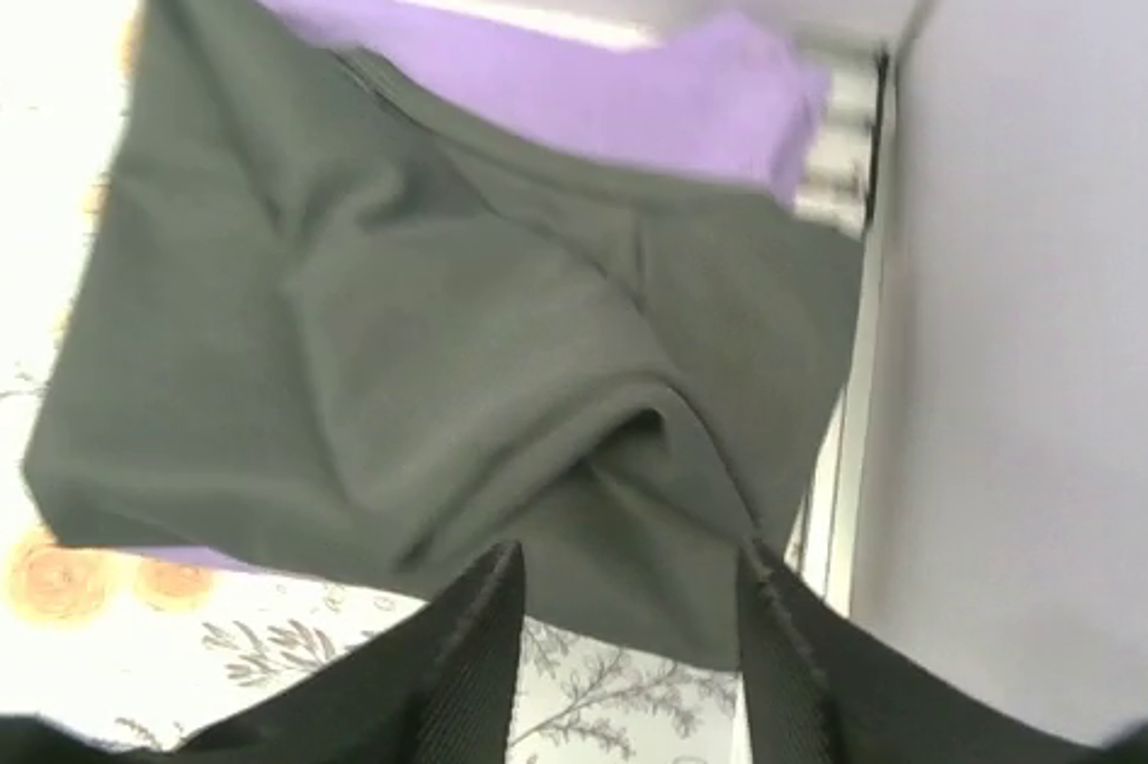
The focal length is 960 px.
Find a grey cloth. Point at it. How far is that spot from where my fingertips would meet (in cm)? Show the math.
Where the fingertips would meet: pixel (627, 560), depth ≈ 14.9 cm
Grey cloth: pixel (384, 335), depth ≈ 28.8 cm
Ahead = object depth - fingertip depth = 28.8 - 14.9 = 13.9 cm
Right of the fingertips ≈ -7.5 cm
Down from the fingertips ≈ -5.0 cm
Straight-line distance = √(ahead² + right² + down²) = √(13.9² + (-7.5)² + (-5.0)²) = 16.6 cm
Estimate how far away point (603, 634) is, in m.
0.289
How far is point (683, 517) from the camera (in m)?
0.289
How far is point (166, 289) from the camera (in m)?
0.299
